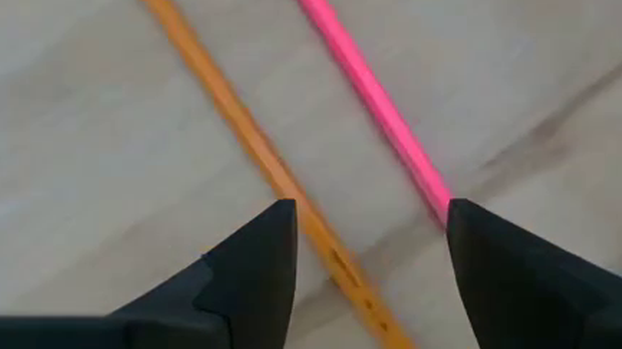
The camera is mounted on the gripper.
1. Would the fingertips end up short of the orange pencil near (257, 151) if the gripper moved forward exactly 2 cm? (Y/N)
Y
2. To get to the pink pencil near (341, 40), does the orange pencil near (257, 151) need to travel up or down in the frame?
up
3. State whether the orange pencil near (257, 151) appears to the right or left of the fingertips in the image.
left
